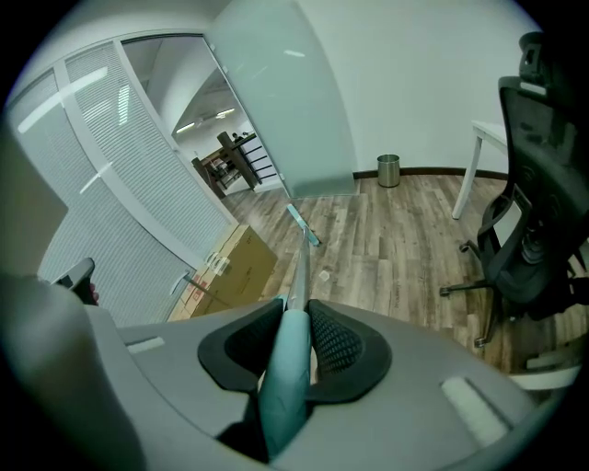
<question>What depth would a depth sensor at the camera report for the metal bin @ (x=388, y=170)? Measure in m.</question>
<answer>1.19 m</answer>
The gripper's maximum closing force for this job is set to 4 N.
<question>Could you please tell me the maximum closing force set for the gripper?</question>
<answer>The maximum closing force is set to 4 N.</answer>
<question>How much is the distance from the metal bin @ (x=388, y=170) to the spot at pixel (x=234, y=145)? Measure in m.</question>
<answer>2.39 m</answer>
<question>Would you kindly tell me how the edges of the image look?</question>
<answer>The corners are dark and the view is curved, as with a fisheye lens.</answer>
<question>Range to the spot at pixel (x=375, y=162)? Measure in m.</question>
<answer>1.37 m</answer>
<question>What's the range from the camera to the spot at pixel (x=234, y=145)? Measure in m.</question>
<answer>2.07 m</answer>
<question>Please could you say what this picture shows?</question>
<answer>It shows a wide-angle view from a gripper holding a long-handled tool in an office-like room with a wood-look floor.</answer>
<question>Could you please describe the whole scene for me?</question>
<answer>A gripper holds a long teal and grey handle that stretches out over a wood-look floor, with a teal piece at its far end. On the left are a cardboard box and panels with blinds beside an opening to another area, while a black mesh office chair and part of a white-legged table are on the right. A metallic waste bin stands against the white wall at the back.</answer>
